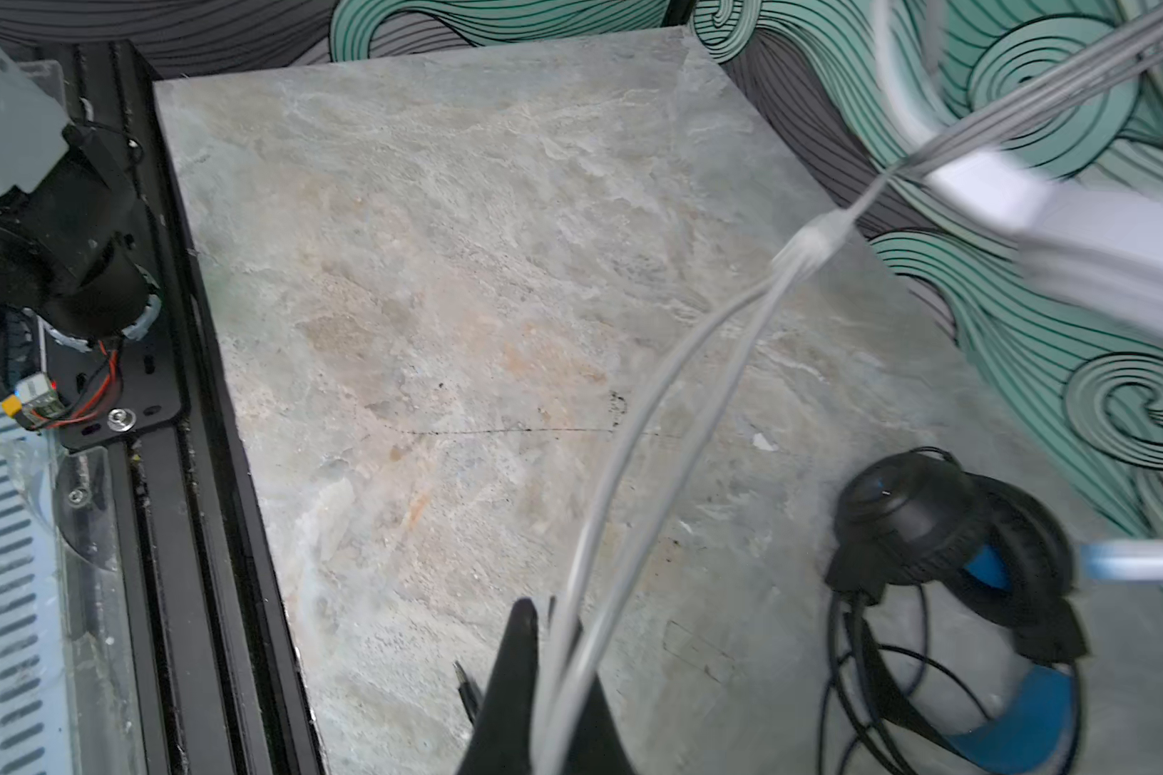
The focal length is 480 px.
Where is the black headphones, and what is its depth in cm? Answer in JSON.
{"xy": [928, 521], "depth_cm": 34.3}
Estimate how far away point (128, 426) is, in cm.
33.2
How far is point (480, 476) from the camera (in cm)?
37.8
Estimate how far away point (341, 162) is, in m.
0.491
